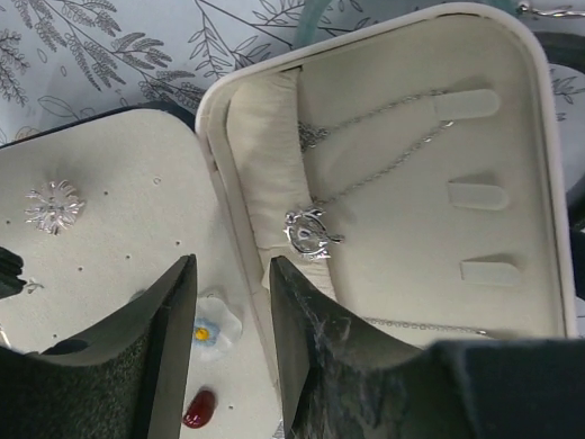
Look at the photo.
If a bug swapped left and right in a detector, which object would it wrongly call the right one, the sparkly flower seen at (57, 208) or the red drop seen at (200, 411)?
(1) the red drop
(2) the sparkly flower
Answer: (2) the sparkly flower
If a tracker's offset is estimated x minus true x (rightward positive), and it put the estimate on the sparkly flower seen at (57, 208) when the truth was the red drop, is the offset positive or negative?
(1) negative
(2) positive
Answer: (1) negative
Within the frame, could more equal-width items be lined up side by side to the right of the case seen at (162, 193) than to its left?
(1) no
(2) yes
Answer: (2) yes
